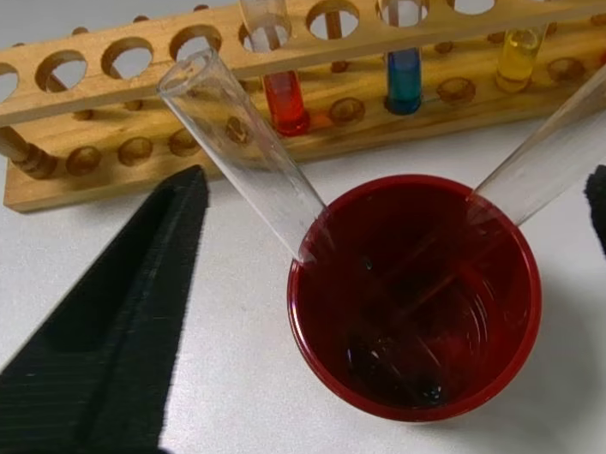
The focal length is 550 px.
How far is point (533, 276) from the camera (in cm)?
18.4
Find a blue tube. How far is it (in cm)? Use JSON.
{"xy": [406, 98], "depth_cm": 29.1}
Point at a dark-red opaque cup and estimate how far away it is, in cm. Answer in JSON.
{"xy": [414, 293], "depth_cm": 25.1}
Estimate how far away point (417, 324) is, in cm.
25.8
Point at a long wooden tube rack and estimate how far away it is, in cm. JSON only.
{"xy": [90, 139], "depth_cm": 31.1}
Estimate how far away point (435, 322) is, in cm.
26.0
